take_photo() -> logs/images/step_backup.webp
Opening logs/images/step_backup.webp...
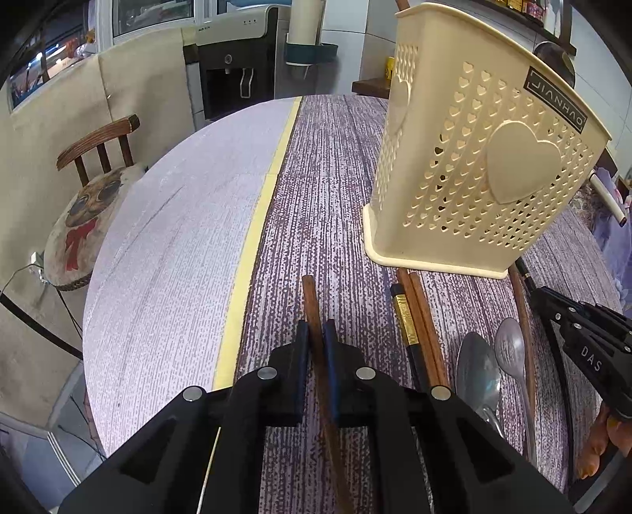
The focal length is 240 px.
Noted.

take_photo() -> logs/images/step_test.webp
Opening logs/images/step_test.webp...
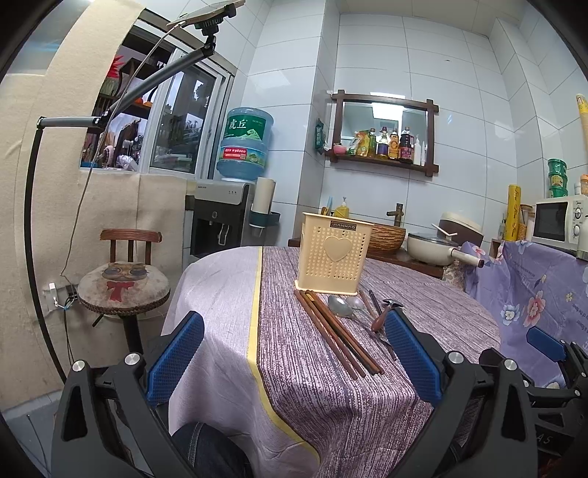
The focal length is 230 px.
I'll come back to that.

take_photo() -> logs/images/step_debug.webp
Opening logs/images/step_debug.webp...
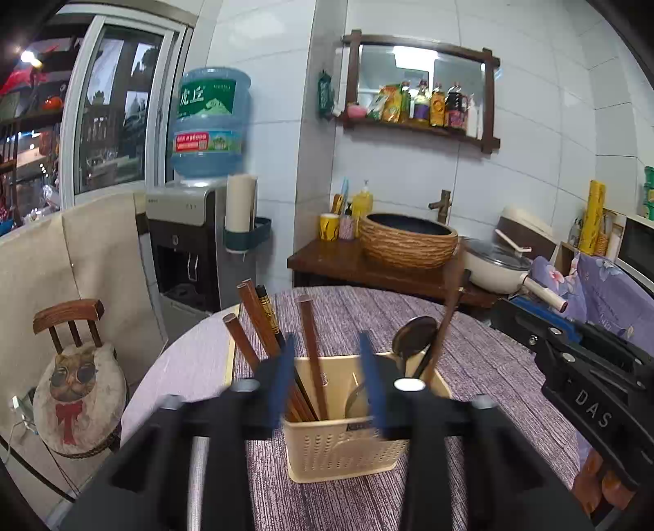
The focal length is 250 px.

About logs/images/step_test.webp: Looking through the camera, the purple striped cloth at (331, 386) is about 0.19 metres away.
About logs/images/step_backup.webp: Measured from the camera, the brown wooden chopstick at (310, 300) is 0.14 metres away.
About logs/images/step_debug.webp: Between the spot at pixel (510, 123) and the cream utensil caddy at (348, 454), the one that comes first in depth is the cream utensil caddy at (348, 454).
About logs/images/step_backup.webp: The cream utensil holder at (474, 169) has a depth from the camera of 0.09 metres.
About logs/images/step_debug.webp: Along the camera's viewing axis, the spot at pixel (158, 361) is 0.35 metres out.
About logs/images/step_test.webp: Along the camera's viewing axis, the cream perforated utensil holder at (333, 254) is 0.44 metres out.
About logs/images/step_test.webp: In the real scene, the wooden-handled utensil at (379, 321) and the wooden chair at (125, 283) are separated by 0.66 metres, point to point.
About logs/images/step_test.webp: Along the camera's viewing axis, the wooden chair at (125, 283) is 0.52 metres out.
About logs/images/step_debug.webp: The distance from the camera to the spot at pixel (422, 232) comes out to 1.02 metres.
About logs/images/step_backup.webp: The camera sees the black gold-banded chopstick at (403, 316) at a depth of 0.13 metres.
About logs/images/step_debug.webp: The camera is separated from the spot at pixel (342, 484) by 0.22 metres.
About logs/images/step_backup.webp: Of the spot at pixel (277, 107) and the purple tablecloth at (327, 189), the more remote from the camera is the spot at pixel (277, 107).
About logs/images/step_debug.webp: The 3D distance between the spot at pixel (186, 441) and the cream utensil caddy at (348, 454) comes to 0.18 metres.
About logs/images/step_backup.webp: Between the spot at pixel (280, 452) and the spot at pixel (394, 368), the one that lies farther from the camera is the spot at pixel (394, 368).
